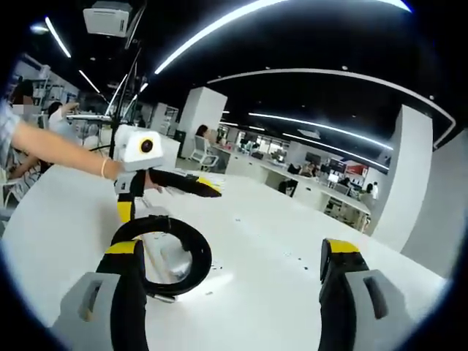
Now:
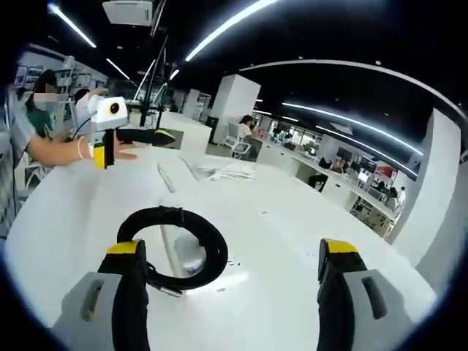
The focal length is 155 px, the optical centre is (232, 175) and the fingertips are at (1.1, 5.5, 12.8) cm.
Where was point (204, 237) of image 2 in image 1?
[190, 241]
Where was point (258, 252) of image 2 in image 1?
[239, 256]
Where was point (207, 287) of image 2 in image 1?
[196, 290]
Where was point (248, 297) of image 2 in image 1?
[236, 297]
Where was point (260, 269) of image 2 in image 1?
[243, 271]
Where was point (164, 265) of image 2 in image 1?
[152, 273]
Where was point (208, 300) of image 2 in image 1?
[198, 304]
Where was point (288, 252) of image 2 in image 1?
[268, 255]
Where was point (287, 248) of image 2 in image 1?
[267, 251]
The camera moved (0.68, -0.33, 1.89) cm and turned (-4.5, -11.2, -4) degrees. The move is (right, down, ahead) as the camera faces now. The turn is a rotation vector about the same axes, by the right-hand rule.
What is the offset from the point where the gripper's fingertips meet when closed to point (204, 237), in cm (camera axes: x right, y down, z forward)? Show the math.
Same point in image 1: (190, 241)
Lens distortion: too large to triangulate
Estimated depth ≈ 11.2 cm
Right of the camera ≈ -2.1 cm
Down from the camera ≈ 4.8 cm
From the fingertips = (right, down, depth) − fingertips = (-2.1, 4.8, 11.2) − (1.1, 5.5, 12.8) = (-3.2, -0.7, -1.6) cm
Would the fingertips close on that exact spot? maybe
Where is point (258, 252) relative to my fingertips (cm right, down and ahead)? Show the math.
Same point in image 1: (239, 256)
Lens distortion: small
Corrected for the turn = (239, 256) rotated by (4.5, 11.2, 4) degrees = (264, 244)
Parallax in y = 244 − 252 = -8 px, too small to triangulate
Estimated depth ≈ 25.7 cm
Right of the camera ≈ 4.8 cm
Down from the camera ≈ 14.3 cm
From the fingertips = (right, down, depth) − fingertips = (4.8, 14.3, 25.7) − (1.1, 5.5, 12.8) = (3.7, 8.8, 12.9) cm
Would the fingertips close on that exact spot? no
